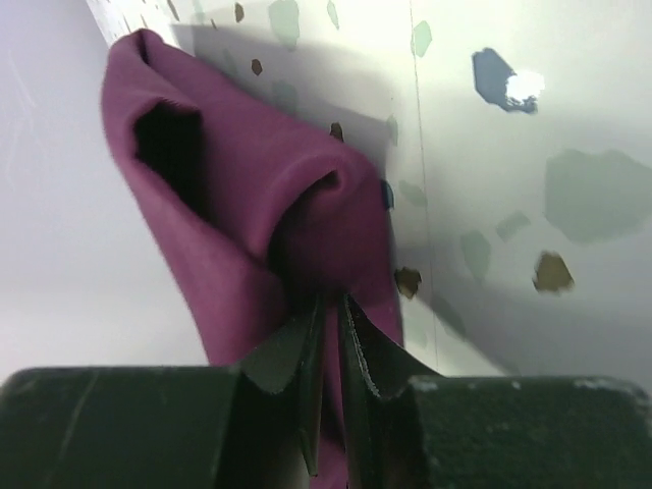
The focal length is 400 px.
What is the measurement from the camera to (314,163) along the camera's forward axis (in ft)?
0.358

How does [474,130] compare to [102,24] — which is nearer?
[474,130]

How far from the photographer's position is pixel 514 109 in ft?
0.253

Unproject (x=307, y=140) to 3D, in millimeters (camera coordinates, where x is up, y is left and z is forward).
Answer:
(32, 8, 117)

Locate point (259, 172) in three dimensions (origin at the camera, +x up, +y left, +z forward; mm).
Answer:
(22, 21, 115)

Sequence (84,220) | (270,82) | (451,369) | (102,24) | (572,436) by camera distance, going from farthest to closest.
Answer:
1. (84,220)
2. (102,24)
3. (270,82)
4. (451,369)
5. (572,436)

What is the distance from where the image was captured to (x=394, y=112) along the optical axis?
0.107 metres

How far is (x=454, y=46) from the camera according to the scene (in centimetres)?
8.1

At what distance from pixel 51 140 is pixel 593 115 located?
0.681 meters

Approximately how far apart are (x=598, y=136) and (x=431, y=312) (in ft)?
0.286

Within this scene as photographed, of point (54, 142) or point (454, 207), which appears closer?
point (454, 207)

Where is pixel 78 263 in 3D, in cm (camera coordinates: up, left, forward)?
(-2.0, 42.1, 65.4)

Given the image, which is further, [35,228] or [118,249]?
[118,249]

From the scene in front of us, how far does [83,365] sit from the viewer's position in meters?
0.730

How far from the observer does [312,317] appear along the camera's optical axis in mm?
114

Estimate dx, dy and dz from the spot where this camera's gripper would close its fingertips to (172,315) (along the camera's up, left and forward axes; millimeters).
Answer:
(-110, 319, 644)

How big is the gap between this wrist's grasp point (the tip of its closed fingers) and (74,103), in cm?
59.4

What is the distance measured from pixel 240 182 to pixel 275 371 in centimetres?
6.3

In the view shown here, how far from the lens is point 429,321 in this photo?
0.148 meters

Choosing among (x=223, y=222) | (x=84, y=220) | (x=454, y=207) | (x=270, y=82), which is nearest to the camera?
(x=454, y=207)

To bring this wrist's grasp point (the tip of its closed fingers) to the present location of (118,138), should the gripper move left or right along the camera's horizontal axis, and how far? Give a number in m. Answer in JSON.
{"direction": "left", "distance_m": 0.067}

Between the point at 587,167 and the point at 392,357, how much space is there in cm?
5.2

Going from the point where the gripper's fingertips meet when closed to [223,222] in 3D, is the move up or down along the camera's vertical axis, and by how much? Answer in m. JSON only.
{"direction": "up", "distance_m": 0.027}

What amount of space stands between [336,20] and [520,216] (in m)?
0.071

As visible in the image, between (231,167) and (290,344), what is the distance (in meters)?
0.061

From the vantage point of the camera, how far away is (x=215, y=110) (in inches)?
5.55

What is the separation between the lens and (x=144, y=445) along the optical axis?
3.3 centimetres
